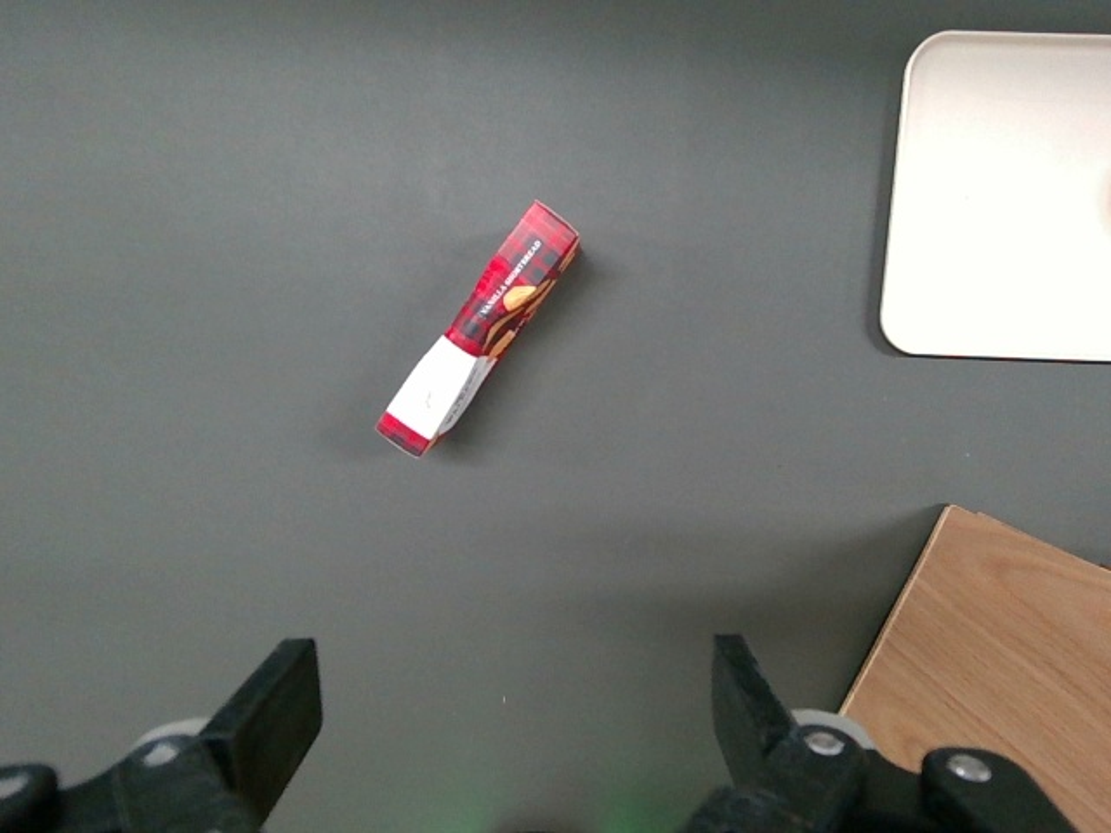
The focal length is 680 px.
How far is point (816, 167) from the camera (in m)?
0.58
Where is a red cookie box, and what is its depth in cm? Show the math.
Pixel: (481, 325)
Opposite edges: (399, 446), (560, 219)
Size in pixels = √((560 - 399)² + (446 - 219)²) = 278 px
Physical size ≈ 20.6 cm
Depth = focal length · physical size / size in pixels = 680 · 20.6 / 278 = 50.4 cm
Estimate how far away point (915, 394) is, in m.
0.60
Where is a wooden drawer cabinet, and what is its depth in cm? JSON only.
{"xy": [1005, 660], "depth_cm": 48.6}
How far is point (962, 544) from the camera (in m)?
0.57
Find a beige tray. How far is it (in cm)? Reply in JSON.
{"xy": [1005, 190], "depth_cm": 57.7}
